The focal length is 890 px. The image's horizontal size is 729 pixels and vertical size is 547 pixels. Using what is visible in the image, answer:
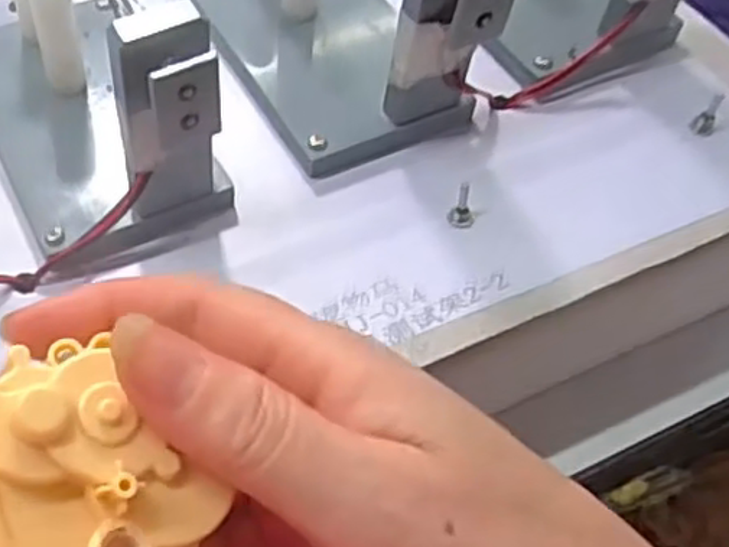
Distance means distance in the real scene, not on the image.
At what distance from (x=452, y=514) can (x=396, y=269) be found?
13.4 centimetres

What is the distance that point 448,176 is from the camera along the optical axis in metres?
0.330

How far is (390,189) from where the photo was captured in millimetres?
323

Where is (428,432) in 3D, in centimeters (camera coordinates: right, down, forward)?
(1.2, 3.3, 18.8)

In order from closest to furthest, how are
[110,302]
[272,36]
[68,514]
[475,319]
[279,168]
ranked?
[68,514]
[110,302]
[475,319]
[279,168]
[272,36]

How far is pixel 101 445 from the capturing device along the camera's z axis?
173 millimetres

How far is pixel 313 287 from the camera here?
0.972ft

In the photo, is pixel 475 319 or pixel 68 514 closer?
pixel 68 514

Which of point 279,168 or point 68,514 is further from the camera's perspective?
point 279,168

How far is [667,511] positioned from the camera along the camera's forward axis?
3.307ft

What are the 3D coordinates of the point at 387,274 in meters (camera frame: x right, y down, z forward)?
(0.006, 0.001, 0.302)

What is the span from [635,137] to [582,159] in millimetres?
27

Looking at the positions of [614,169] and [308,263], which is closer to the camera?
[308,263]

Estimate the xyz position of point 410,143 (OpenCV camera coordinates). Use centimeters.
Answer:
(1.5, -4.8, 33.6)

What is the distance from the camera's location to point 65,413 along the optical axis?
0.557ft

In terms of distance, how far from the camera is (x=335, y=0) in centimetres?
37.3

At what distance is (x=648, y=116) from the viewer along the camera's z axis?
1.201 ft

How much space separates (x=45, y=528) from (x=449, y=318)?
0.158 meters

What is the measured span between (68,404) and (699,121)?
0.273 meters

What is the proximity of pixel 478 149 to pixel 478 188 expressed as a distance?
0.78 inches

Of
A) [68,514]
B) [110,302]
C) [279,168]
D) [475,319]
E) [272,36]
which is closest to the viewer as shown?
[68,514]

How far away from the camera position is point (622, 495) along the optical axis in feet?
1.188

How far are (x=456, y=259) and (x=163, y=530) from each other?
161mm
